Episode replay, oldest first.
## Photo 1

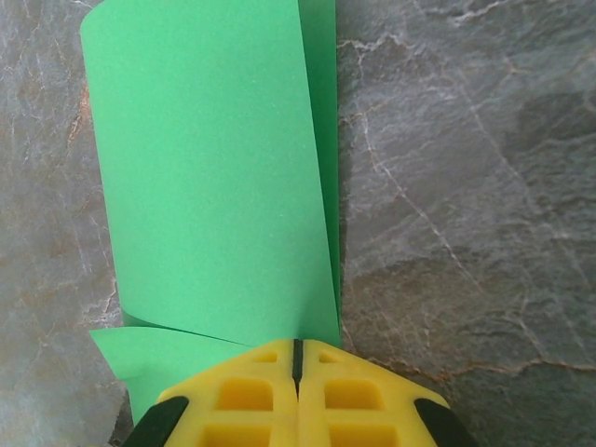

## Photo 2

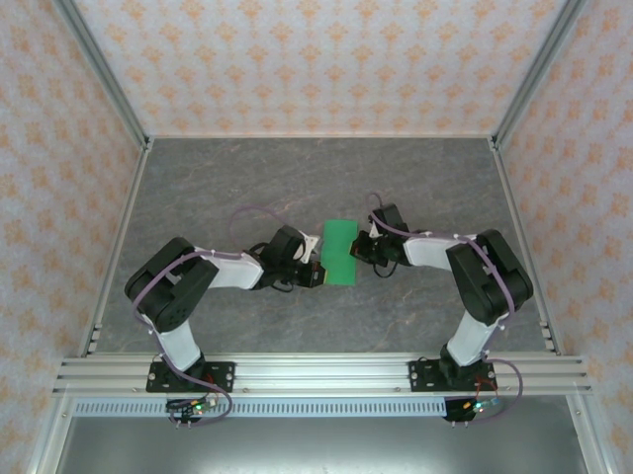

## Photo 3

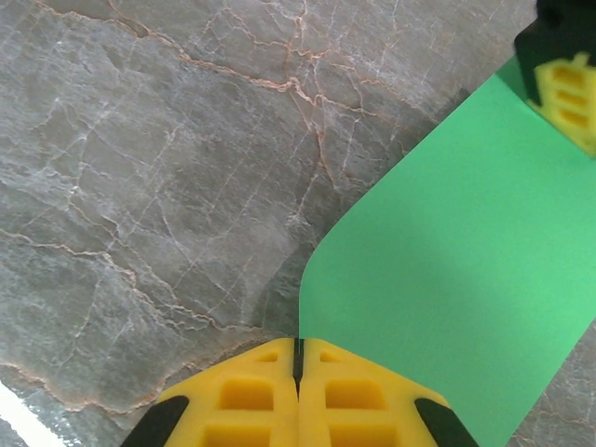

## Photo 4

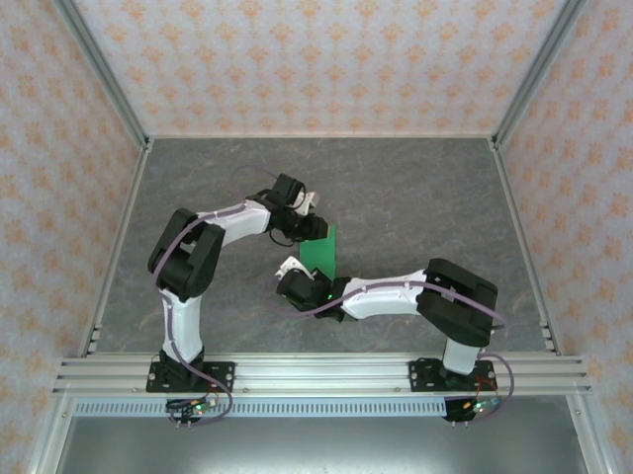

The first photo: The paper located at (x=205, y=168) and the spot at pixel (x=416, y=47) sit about 2.4 inches from each other.
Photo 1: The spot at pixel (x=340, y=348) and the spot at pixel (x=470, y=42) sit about 2.8 inches from each other.
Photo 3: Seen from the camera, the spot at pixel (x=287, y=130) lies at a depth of 5.4 inches.
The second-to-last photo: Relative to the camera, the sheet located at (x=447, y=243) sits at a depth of 5.4 inches.
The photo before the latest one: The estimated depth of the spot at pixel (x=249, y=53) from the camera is 5.5 inches.
